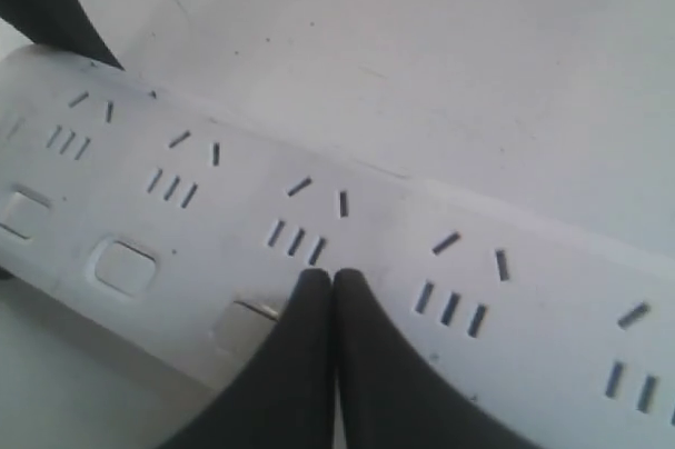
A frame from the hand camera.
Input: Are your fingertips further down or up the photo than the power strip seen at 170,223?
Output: Down.
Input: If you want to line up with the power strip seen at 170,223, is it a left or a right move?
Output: Left.
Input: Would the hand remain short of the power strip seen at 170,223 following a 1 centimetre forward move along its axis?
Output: Yes.
